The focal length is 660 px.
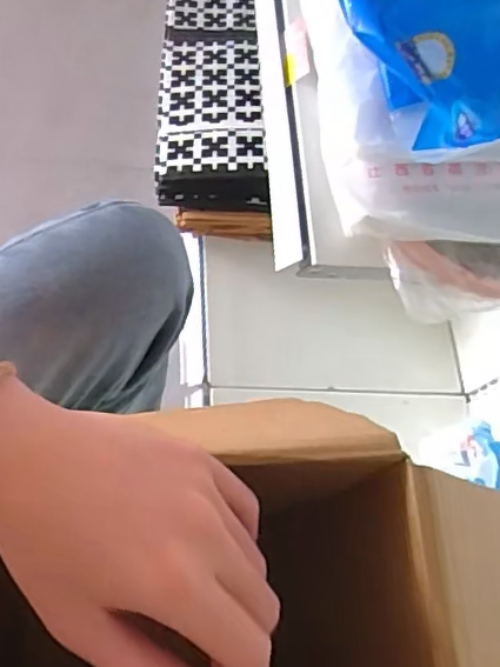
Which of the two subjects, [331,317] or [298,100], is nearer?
[298,100]

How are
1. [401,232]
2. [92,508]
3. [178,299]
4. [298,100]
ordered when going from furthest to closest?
[298,100]
[401,232]
[178,299]
[92,508]

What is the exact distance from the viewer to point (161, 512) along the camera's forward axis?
0.760 feet

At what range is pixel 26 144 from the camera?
1.369m

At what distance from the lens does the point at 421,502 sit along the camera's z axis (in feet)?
1.015

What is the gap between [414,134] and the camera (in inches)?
20.34

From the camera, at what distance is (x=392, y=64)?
0.495 meters

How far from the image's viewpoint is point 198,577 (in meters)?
0.229

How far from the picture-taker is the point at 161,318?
17.25 inches

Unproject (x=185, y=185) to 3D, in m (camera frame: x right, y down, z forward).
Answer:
(-0.091, -0.207, 0.887)

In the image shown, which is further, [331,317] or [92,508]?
[331,317]

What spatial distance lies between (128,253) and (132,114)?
1.028 meters

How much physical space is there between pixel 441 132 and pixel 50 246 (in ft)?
1.007

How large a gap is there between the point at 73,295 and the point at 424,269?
30.4 centimetres

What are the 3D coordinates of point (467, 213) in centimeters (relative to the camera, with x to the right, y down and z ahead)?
(17.0, -10.0, 55.6)

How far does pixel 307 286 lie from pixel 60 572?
745 mm

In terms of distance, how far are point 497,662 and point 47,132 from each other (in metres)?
1.198

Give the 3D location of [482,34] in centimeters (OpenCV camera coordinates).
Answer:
(17.3, -22.9, 51.2)

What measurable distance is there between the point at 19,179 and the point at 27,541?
1322mm

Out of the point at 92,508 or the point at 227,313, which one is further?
the point at 227,313

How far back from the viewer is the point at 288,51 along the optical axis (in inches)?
25.01

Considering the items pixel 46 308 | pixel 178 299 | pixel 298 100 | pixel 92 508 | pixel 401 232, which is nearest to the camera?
pixel 92 508

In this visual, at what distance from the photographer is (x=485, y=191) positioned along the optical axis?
0.563 m
